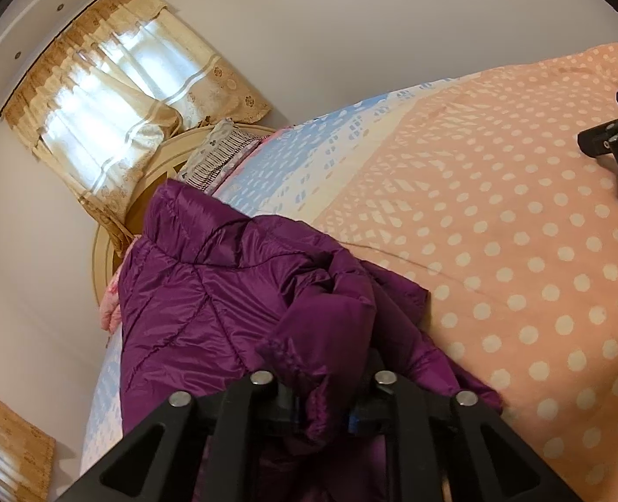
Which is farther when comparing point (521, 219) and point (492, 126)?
point (492, 126)

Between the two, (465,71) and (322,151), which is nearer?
(322,151)

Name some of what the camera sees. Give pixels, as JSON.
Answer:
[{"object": "purple quilted puffer jacket", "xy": [212, 295]}]

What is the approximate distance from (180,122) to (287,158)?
51.02 inches

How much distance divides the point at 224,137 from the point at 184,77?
0.608 metres

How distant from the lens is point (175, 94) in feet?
4.733

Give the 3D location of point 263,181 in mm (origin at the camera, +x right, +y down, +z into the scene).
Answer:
(-119, -179, 673)

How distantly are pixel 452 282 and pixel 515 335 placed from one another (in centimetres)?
5.1

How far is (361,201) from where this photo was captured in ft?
0.906

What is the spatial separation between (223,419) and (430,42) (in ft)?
4.687

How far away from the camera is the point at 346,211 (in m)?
0.285

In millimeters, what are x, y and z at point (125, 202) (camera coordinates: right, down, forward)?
(-1198, -319, 1436)

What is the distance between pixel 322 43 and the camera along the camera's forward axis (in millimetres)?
1352

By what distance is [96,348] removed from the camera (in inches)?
63.00

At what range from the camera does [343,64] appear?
142.5cm

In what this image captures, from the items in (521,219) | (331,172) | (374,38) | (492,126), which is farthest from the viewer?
(374,38)

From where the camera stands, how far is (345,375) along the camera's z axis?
75mm

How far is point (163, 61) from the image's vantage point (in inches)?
51.07
